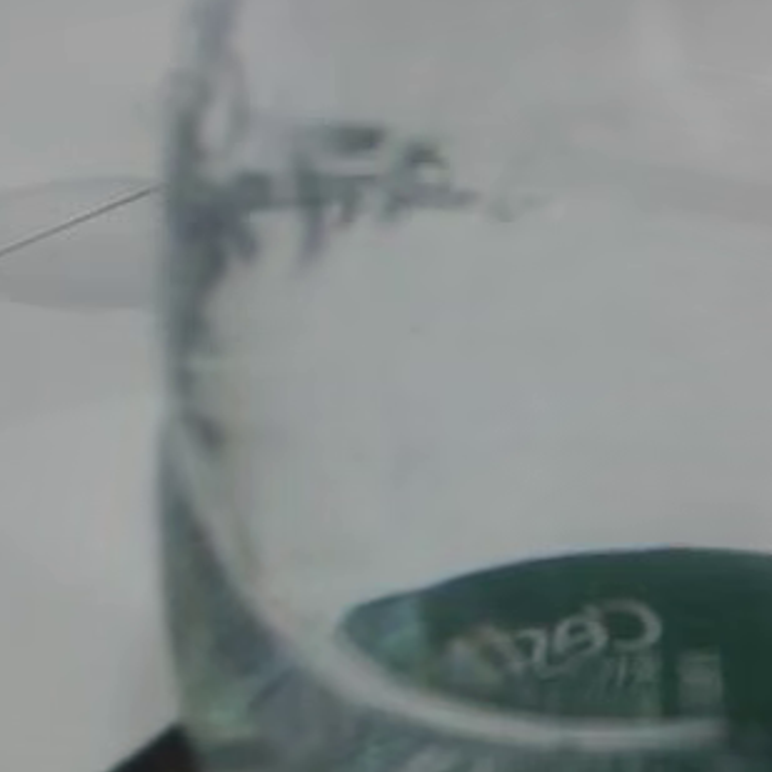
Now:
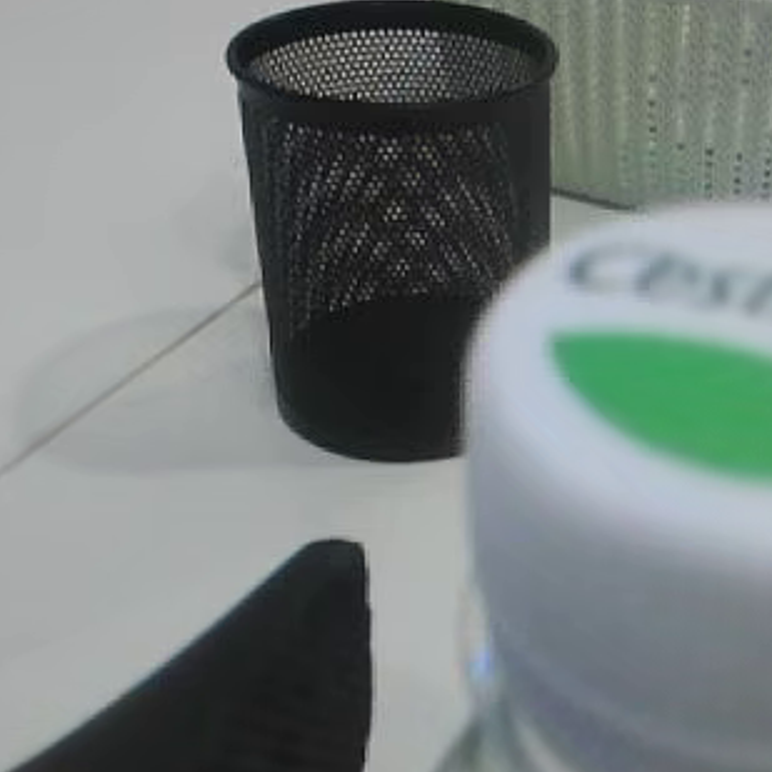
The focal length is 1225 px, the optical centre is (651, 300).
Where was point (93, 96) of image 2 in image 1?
out of view
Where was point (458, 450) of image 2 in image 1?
hidden
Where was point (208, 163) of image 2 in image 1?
[163, 53]
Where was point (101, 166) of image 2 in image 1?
[46, 45]
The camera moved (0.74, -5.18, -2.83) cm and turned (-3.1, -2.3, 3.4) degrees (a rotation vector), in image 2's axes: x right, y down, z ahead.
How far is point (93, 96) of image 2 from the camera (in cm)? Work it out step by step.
In image 1: out of view, so can't triangulate
Estimated depth ≈ 53.9 cm
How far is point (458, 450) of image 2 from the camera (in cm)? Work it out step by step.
In image 1: hidden, so can't triangulate
Estimated depth ≈ 33.9 cm
